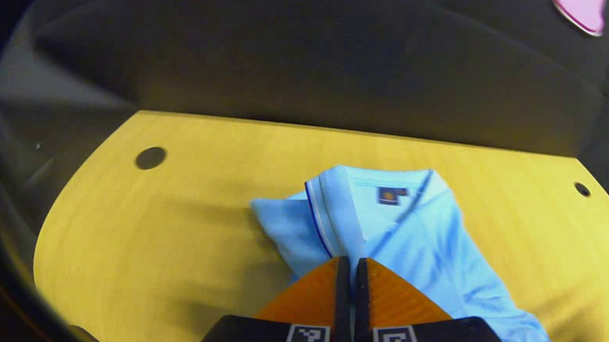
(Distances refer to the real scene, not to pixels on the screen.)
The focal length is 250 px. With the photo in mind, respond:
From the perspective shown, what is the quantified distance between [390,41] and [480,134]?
10.21 inches

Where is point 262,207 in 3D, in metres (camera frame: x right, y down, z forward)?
(-0.041, 0.040, 0.235)

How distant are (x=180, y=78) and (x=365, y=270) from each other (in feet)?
1.272

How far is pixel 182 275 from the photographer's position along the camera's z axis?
212 millimetres

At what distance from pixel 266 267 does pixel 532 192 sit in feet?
1.425

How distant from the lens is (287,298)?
0.103 meters

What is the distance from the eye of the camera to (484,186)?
12.31 inches

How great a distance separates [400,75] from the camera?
29.9 centimetres

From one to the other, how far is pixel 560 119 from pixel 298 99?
53.0 cm

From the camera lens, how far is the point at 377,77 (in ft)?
1.012

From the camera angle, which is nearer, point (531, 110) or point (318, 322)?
point (318, 322)

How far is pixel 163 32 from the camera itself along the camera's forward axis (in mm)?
260

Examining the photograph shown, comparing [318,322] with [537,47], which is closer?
[318,322]

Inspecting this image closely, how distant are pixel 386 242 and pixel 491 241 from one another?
146mm

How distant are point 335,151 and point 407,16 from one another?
239mm

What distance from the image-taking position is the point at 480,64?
0.248m

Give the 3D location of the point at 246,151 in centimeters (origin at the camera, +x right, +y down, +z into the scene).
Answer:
(-8.7, -3.2, 36.6)

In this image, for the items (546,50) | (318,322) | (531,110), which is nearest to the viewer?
(318,322)

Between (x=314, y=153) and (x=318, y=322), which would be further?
(x=314, y=153)

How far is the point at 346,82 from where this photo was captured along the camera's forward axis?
32.4 centimetres

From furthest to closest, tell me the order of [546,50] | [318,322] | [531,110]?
[531,110] > [546,50] > [318,322]

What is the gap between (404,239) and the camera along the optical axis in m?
0.241

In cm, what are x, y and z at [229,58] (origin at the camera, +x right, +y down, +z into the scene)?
(-11.1, -17.0, 30.2)
